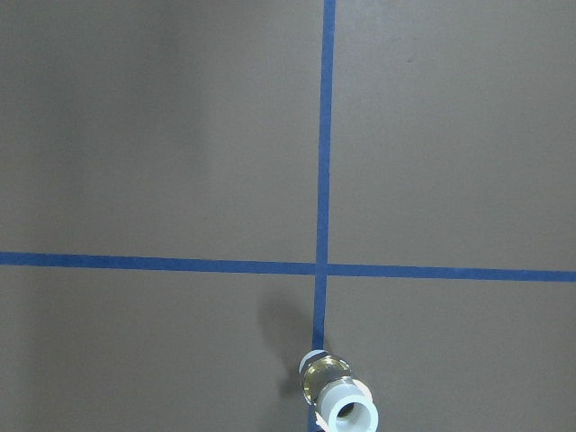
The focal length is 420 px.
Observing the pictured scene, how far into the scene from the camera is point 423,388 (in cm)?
37.1

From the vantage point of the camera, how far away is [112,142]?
33.4cm

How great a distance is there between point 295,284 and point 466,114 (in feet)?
0.709

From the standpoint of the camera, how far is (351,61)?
361 mm

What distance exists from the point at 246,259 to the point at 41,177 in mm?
173

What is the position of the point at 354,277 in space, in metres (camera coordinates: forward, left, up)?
(0.362, -0.057, -0.052)

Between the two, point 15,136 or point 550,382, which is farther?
point 550,382

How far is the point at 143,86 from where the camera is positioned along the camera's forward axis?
1.106 feet

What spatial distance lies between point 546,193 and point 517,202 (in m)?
0.031

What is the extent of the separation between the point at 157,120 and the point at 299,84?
12.1 centimetres

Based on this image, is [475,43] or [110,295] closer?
[110,295]

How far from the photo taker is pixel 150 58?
13.31 inches

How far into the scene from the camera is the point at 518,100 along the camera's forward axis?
1.258 feet

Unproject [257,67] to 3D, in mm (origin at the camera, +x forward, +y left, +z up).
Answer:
(350, 25, 126)

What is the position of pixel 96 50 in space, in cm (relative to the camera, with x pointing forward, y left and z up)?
(33.2, 15.2, 13.3)

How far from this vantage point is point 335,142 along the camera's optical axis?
35.9cm

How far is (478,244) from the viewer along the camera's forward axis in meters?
0.378

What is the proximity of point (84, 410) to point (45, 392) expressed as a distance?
33 mm

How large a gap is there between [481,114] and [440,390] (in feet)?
0.822

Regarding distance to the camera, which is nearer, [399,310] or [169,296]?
[169,296]

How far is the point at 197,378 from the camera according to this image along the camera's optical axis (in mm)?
343
